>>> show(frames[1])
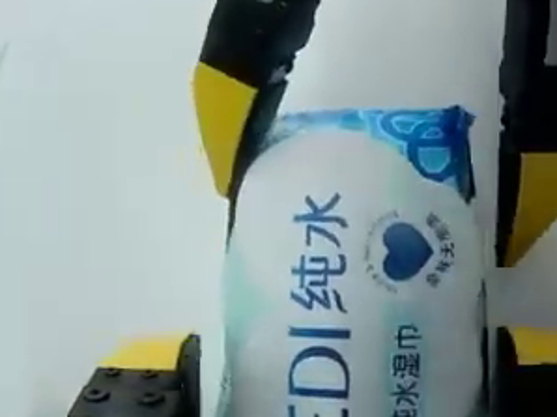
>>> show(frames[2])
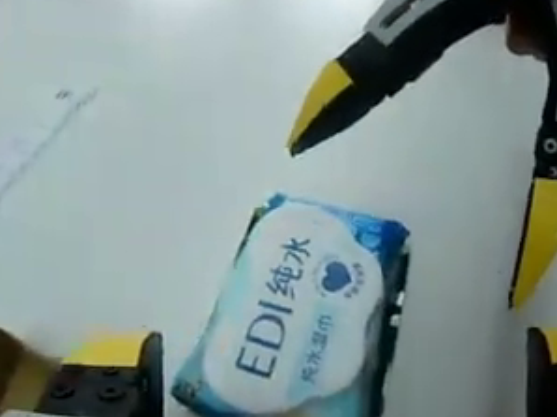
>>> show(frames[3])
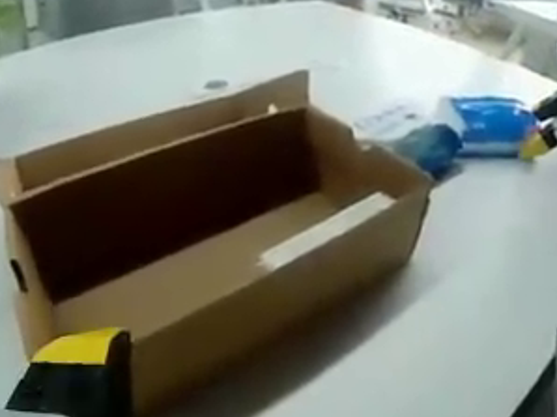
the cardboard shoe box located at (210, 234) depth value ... 0.363 meters
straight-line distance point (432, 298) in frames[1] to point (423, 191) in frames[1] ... 0.031 meters
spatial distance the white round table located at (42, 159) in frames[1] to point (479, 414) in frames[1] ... 0.263 meters
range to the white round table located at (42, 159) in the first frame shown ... 0.224 meters
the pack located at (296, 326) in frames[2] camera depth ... 0.180 meters
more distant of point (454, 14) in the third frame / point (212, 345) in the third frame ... Point (454, 14) in the third frame
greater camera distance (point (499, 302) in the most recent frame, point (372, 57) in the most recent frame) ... Point (372, 57) in the most recent frame
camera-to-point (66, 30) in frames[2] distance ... 0.500 meters
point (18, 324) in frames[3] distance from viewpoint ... 0.273 meters
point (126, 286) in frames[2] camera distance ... 0.263 meters
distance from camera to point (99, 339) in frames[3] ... 0.104 meters
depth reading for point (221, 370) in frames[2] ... 0.173 meters
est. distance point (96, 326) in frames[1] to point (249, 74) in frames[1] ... 0.158 meters
